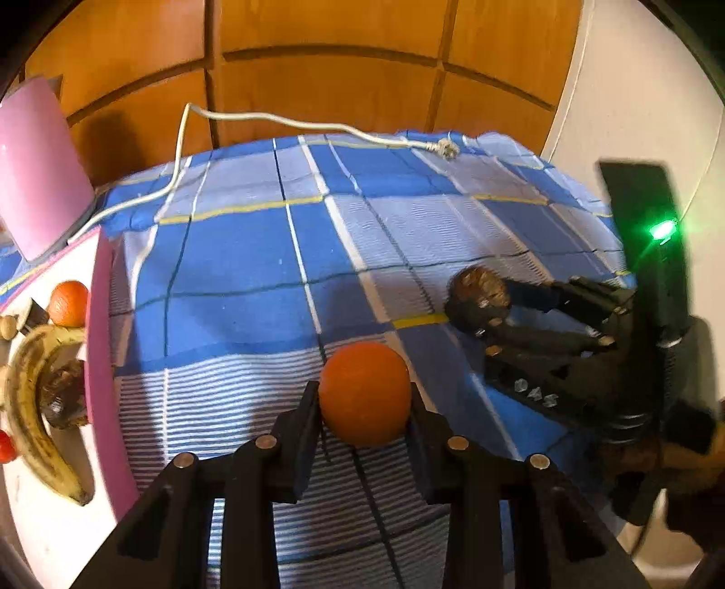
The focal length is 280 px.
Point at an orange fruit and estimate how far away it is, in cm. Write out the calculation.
Pixel: (366, 379)
Edge pixels: (318, 394), (411, 394)
Size in the image = 411 - 318 = 93 px
Real size ≈ 3.4 cm
Distance = focal length × real size / size in the image = 280 × 3.4 / 93 = 10.2 cm
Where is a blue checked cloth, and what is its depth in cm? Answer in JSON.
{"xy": [288, 250], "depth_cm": 20.3}
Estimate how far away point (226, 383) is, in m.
0.130
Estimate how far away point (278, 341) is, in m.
0.152
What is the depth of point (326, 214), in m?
0.236
